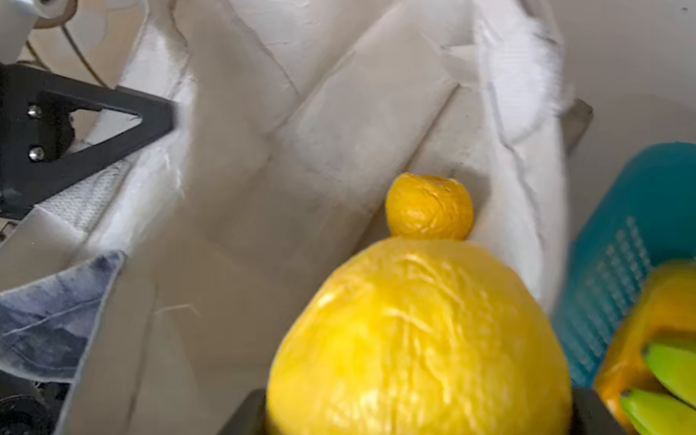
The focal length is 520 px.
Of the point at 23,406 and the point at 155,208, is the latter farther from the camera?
No

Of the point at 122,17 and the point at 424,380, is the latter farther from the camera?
No

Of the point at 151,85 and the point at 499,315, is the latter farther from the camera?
No

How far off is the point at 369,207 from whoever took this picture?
45.9cm

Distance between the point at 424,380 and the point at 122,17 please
70.7cm

